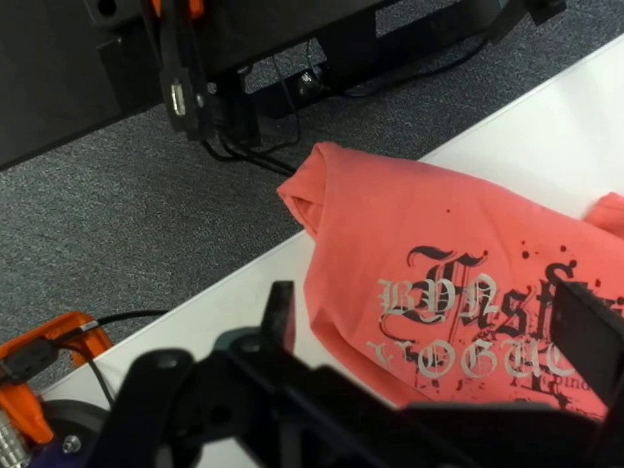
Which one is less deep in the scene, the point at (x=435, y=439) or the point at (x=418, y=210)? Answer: the point at (x=435, y=439)
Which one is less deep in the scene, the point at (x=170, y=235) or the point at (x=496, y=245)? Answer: the point at (x=496, y=245)
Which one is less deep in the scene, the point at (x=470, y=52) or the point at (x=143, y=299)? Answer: the point at (x=470, y=52)
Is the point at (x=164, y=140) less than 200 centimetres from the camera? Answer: yes
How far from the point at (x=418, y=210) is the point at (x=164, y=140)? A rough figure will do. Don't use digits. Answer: ninety centimetres
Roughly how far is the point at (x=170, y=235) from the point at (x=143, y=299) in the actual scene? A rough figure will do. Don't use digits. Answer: seventeen centimetres
